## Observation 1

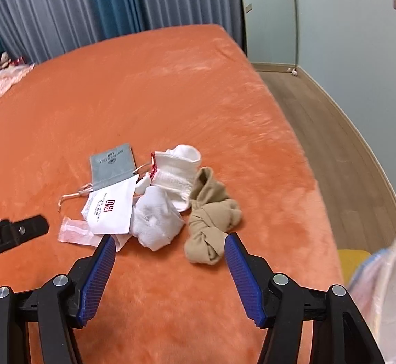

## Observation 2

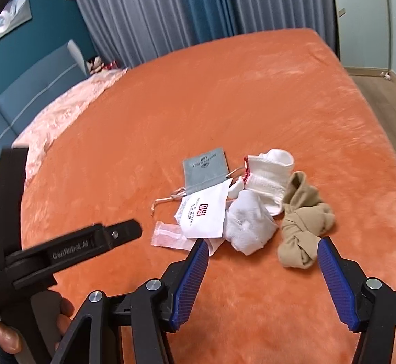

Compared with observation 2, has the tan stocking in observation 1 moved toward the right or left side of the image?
Left
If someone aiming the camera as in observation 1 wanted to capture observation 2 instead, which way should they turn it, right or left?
Left
